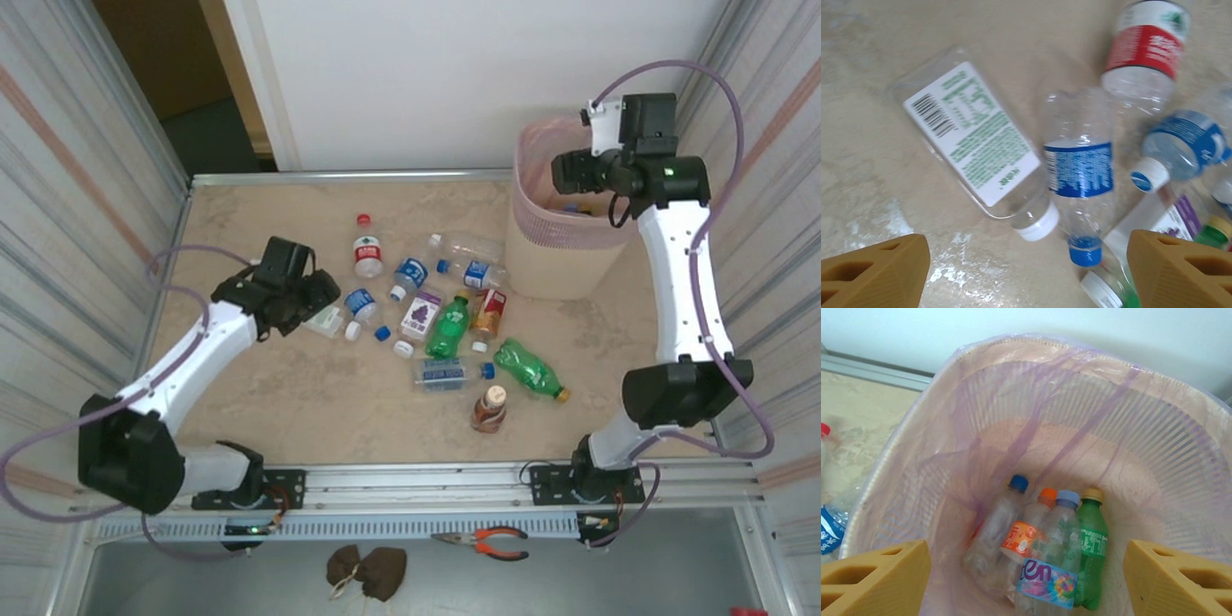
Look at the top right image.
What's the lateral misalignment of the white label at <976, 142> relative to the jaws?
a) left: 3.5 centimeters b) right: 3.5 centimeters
a
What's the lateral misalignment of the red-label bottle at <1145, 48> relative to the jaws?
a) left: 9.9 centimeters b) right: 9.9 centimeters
b
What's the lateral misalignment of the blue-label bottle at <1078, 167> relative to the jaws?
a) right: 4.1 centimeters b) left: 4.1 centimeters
a
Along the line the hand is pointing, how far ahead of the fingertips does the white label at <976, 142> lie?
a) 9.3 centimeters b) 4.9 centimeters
a
